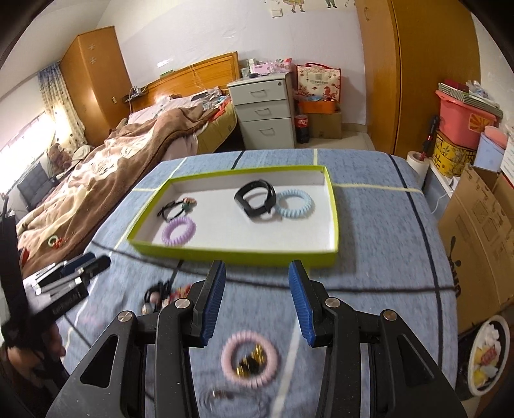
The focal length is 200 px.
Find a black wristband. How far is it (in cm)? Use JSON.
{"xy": [252, 212], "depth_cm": 25.6}
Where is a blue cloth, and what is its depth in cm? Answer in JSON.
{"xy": [391, 261], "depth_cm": 17.8}
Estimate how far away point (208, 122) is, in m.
1.101
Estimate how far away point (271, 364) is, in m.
0.135
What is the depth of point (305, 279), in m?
0.095
